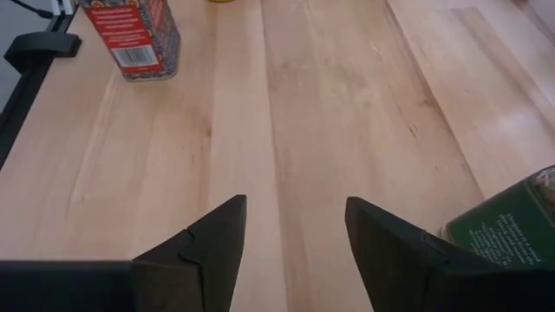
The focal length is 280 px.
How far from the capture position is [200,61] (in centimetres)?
25.5

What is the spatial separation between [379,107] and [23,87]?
0.991 ft

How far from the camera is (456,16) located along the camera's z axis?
29.0 cm

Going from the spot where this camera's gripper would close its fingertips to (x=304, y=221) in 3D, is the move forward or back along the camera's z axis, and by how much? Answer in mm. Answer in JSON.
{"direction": "forward", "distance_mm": 71}

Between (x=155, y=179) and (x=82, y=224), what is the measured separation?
52mm

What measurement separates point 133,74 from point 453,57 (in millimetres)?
285

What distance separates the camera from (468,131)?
8.48 inches

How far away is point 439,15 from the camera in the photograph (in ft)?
0.954

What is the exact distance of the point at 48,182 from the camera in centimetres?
19.4

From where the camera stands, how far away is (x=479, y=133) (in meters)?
0.214

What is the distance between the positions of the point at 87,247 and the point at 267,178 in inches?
4.72

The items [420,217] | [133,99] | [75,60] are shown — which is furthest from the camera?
[75,60]

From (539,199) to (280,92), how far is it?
0.579 feet

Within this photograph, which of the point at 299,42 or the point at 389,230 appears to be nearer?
the point at 389,230

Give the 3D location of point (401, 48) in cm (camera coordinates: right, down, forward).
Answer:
(11.8, -10.3, 26.4)

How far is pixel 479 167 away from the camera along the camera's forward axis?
0.653 ft

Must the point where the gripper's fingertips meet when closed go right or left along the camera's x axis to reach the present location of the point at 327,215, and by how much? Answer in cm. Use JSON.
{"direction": "right", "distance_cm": 2.3}

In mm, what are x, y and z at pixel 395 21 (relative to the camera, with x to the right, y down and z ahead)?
(122, -140, 286)

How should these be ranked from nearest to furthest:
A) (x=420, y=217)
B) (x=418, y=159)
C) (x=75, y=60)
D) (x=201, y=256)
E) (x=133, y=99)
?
(x=201, y=256), (x=420, y=217), (x=418, y=159), (x=133, y=99), (x=75, y=60)

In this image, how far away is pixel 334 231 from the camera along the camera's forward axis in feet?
0.578

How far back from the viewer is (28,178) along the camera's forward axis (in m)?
0.196

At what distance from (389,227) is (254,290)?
0.360 feet

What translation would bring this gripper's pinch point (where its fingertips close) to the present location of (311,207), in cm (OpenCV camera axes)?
(1.3, 1.4, 7.5)

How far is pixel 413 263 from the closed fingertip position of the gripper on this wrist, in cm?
5.1

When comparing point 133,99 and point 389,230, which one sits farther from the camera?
point 133,99

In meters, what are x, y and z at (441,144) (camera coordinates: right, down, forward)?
(0.124, -0.010, 0.209)
